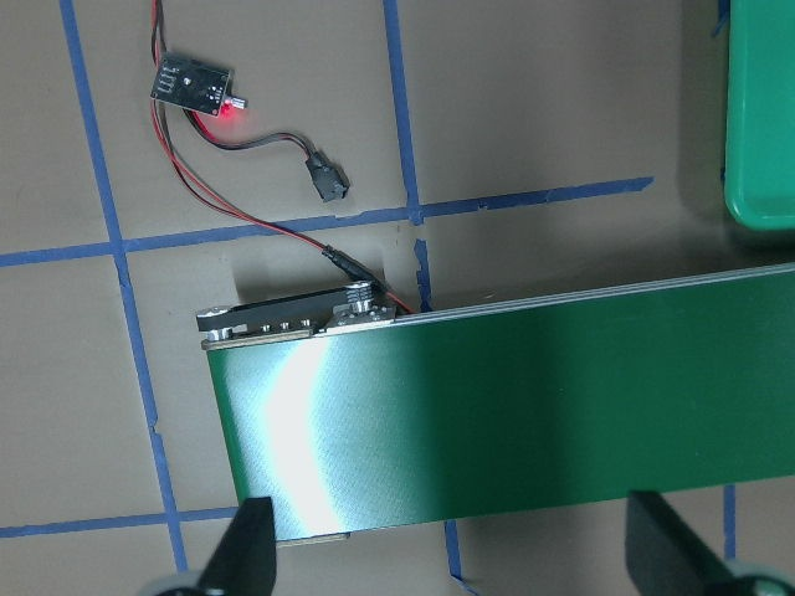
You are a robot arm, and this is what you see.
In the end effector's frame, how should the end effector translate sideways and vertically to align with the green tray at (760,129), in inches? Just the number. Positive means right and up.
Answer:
(10.1, 6.1)
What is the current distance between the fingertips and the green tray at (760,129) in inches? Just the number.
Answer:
16.6
